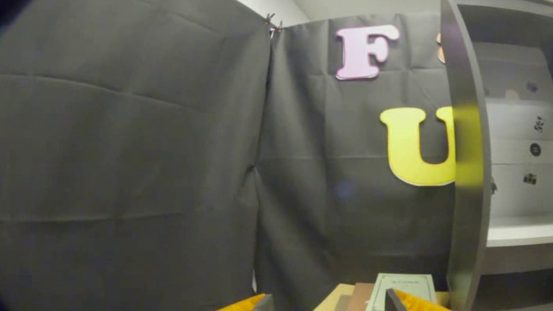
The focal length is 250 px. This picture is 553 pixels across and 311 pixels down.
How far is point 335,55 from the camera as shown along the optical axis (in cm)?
106.8

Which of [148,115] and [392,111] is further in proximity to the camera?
[392,111]

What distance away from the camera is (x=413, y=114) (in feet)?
2.723

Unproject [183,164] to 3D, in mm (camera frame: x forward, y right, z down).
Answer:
(806, -319, 28)

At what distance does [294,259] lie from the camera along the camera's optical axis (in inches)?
38.51

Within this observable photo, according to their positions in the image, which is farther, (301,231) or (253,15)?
(253,15)

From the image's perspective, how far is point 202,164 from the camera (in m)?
0.874

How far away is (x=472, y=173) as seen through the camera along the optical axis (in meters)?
0.391

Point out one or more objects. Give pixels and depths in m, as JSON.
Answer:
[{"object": "grey cabinet", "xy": [465, 199], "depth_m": 0.443}]

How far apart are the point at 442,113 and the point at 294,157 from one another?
636 millimetres

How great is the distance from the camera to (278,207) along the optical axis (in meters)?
1.039

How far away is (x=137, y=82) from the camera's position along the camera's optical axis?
0.668 m

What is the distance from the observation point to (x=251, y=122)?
111.2 centimetres

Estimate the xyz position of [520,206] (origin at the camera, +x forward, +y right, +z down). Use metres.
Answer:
(0.438, 0.687, 0.155)

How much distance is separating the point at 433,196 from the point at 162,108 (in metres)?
0.988

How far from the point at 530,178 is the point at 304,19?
2759mm

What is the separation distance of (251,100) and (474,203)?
0.988m

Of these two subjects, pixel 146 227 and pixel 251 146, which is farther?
pixel 251 146
